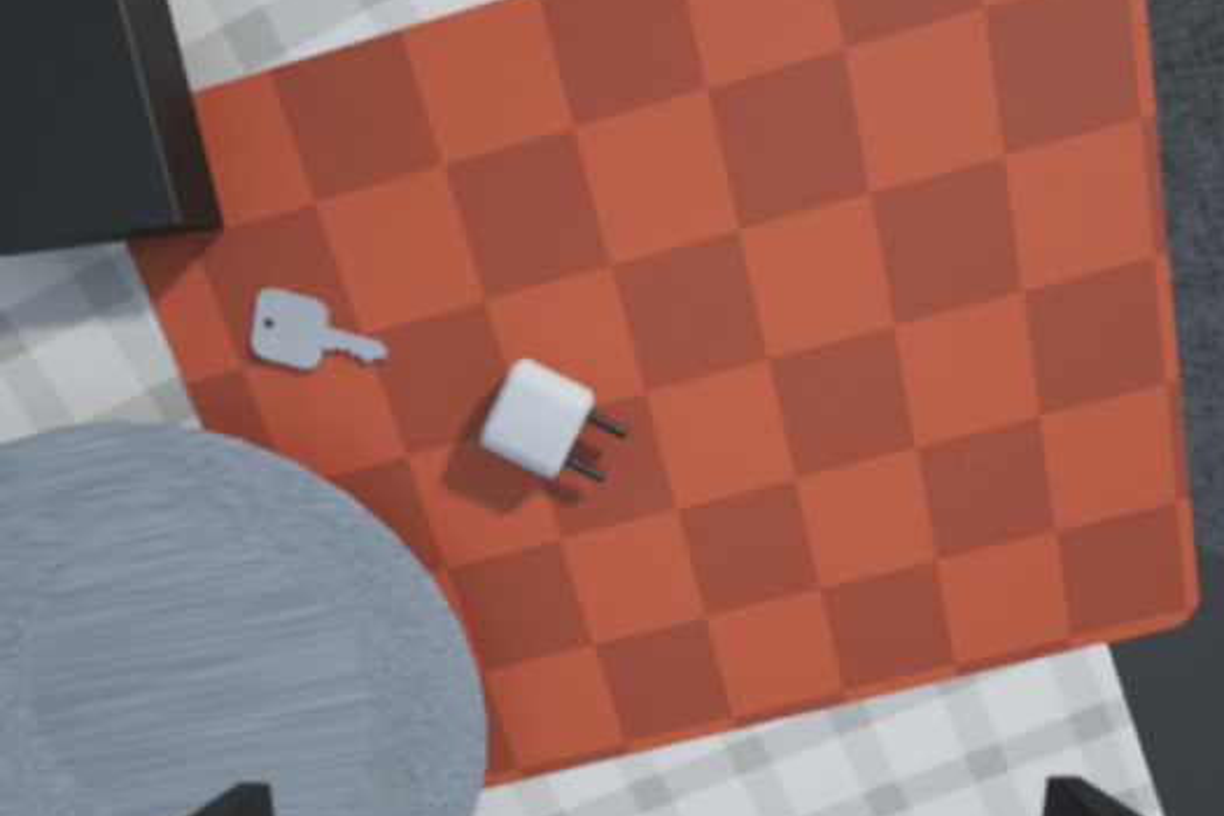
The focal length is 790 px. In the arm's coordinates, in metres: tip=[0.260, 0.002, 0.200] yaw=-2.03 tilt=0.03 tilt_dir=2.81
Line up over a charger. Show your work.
Charger: pixel (542, 420)
Where the gripper would land: (652, 448)
Error right in the picture ≈ -0.039 m
Error up in the picture ≈ 0.016 m
Picture right, in the arm's axes = (cos(yaw), sin(yaw)) = (cos(-2.03), sin(-2.03)) = (-0.443, -0.896)
Picture up, in the arm's axes = (-sin(yaw), cos(yaw)) = (0.896, -0.443)
Move = error right · picture right + error up · picture up = -0.039 · (-0.443, -0.896) + 0.016 · (0.896, -0.443) = (0.032, 0.028) m
Target = tip + move = (0.260, 0.002) + (0.032, 0.028) = (0.292, 0.030) m
Distance to move = √(0.032² + 0.028²) = 0.043 m
Lined up to begin with (within 0.02 m)? 0.043 ≥ 0.02, so no
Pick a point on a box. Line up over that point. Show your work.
Box: pixel (92, 82)
Where the gripper would land: (652, 448)
Error right in the picture ≈ -0.174 m
Error up in the picture ≈ 0.125 m
Picture right, in the arm's axes = (cos(yaw), sin(yaw)) = (cos(-2.03), sin(-2.03)) = (-0.443, -0.896)
Picture up, in the arm's axes = (-sin(yaw), cos(yaw)) = (0.896, -0.443)
Move = error right · picture right + error up · picture up = -0.174 · (-0.443, -0.896) + 0.125 · (0.896, -0.443) = (0.189, 0.101) m
Target = tip + move = (0.260, 0.002) + (0.189, 0.101) = (0.449, 0.103) m
Distance to move = √(0.189² + 0.101²) = 0.214 m
Lined up to begin with (within 0.02 m)? 0.214 ≥ 0.02, so no
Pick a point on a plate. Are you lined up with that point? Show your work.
Plate: pixel (222, 674)
Where the gripper would land: (652, 448)
Error right in the picture ≈ -0.180 m
Error up in the picture ≈ -0.094 m
Picture right, in the arm's axes = (cos(yaw), sin(yaw)) = (cos(-2.03), sin(-2.03)) = (-0.443, -0.896)
Picture up, in the arm's axes = (-sin(yaw), cos(yaw)) = (0.896, -0.443)
Move = error right · picture right + error up · picture up = -0.180 · (-0.443, -0.896) + (-0.094) · (0.896, -0.443) = (-0.004, 0.203) m
Target = tip + move = (0.260, 0.002) + (-0.004, 0.203) = (0.256, 0.205) m
Distance to move = √((-0.004)² + 0.203²) = 0.203 m
Lined up (within 0.02 m)? 0.203 ≥ 0.02, so no
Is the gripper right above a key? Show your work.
Key: pixel (301, 332)
Where the gripper would land: (652, 448)
Error right in the picture ≈ -0.130 m
Error up in the picture ≈ 0.046 m
Picture right, in the arm's axes = (cos(yaw), sin(yaw)) = (cos(-2.03), sin(-2.03)) = (-0.443, -0.896)
Picture up, in the arm's axes = (-sin(yaw), cos(yaw)) = (0.896, -0.443)
Move = error right · picture right + error up · picture up = -0.130 · (-0.443, -0.896) + 0.046 · (0.896, -0.443) = (0.099, 0.096) m
Target = tip + move = (0.260, 0.002) + (0.099, 0.096) = (0.359, 0.098) m
Distance to move = √(0.099² + 0.096²) = 0.138 m
Lined up (within 0.02 m)? 0.138 ≥ 0.02, so no
